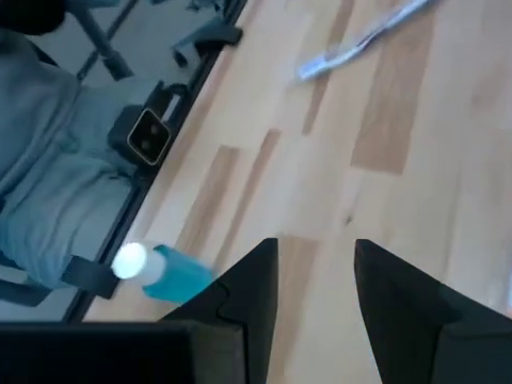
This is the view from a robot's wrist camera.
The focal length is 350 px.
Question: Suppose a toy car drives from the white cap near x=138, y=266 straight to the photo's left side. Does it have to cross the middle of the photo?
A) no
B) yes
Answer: A)

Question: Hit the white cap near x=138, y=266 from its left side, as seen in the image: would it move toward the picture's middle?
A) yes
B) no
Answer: A)

